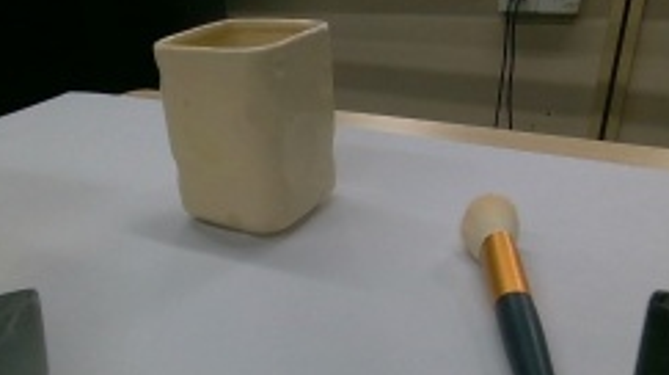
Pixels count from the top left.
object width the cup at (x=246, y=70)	98 mm
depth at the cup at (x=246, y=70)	299 mm
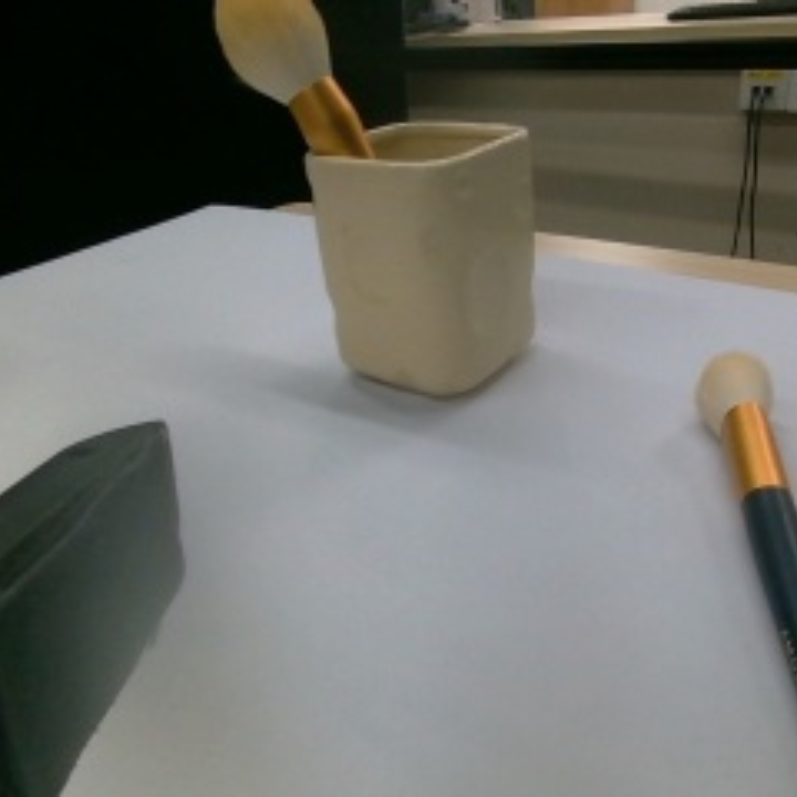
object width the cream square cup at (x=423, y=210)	95 mm
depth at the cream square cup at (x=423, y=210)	285 mm
